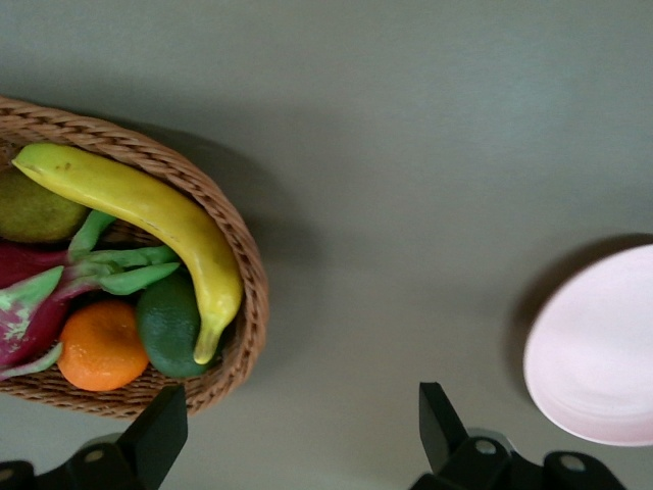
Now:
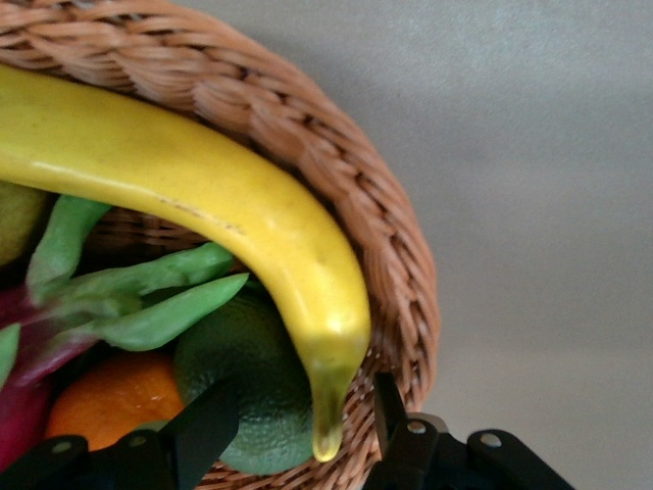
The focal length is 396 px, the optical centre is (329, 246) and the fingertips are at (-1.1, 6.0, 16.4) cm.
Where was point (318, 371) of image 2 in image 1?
[206, 317]
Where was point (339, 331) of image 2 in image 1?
[220, 298]
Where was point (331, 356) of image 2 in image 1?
[214, 311]
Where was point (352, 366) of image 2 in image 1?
[224, 319]
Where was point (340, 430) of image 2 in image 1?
[210, 349]
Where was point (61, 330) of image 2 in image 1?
[80, 276]
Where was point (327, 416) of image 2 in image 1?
[205, 340]
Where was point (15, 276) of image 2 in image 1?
[64, 245]
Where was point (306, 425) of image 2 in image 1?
[197, 346]
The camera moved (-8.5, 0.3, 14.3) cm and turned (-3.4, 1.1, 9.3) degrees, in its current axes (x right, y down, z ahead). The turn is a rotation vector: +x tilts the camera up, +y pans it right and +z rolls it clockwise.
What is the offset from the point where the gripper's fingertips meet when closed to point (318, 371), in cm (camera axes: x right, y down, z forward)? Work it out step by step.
In image 1: (206, 317)
Lens distortion: small
Corrected for the turn = (206, 317) rotated by (3.4, -1.1, -9.3) degrees = (210, 313)
Parallax in x = 210 - 318 = -108 px
Pixels from centre = 210 - 329 = -119 px
Depth = (focal length × move right - pixels from centre × move ahead) / parallax = (396 × (-8.5) - (-119) × 14.3) / (-108) = (-3366 - (-1701.7)) / (-108) = -1664.3 / (-108) = 15.4 cm
Right of the camera = (x - centre x) × depth / focal length = (318 - 329) × 15.4 / 396 = -0.4 cm
Down from the camera = (y - centre y) × depth / focal length = (371 - 246) × 15.4 / 396 = 4.9 cm
From the fingertips = (right, down, depth) - fingertips = (-0.4, 4.9, 15.4) - (-1.1, 6.0, 16.4) = (0.7, -1.1, -1.0) cm
Between the fingers? maybe
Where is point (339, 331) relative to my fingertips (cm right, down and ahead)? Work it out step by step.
In image 1: (220, 298)
Lens distortion: small
Corrected for the turn = (220, 298) rotated by (3.4, -1.1, -9.3) degrees = (221, 292)
Parallax in x = 221 - 339 = -118 px
Pixels from centre = 221 - 329 = -108 px
Depth = (focal length × move right - pixels from centre × move ahead) / parallax = (396 × (-8.5) - (-108) × 14.3) / (-118) = (-3366 - (-1544.4)) / (-118) = -1821.6 / (-118) = 15.4 cm
Right of the camera = (x - centre x) × depth / focal length = (339 - 329) × 15.4 / 396 = 0.4 cm
Down from the camera = (y - centre y) × depth / focal length = (331 - 246) × 15.4 / 396 = 3.3 cm
From the fingertips = (right, down, depth) - fingertips = (0.4, 3.3, 15.4) - (-1.1, 6.0, 16.4) = (1.5, -2.7, -1.0) cm
Between the fingers? no
